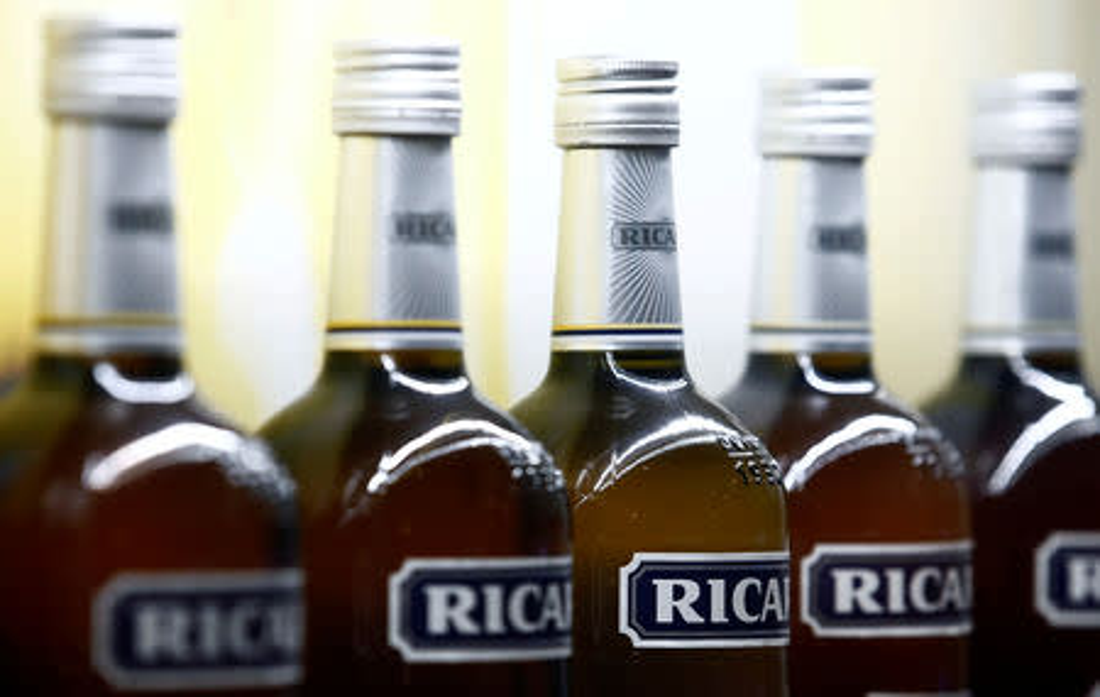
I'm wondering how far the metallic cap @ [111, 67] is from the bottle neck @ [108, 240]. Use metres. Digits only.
0.041

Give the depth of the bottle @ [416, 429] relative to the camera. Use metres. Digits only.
1.136

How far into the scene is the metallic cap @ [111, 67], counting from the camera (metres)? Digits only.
1.050

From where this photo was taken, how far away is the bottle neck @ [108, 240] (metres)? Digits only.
1.052

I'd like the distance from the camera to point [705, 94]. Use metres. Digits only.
1.382

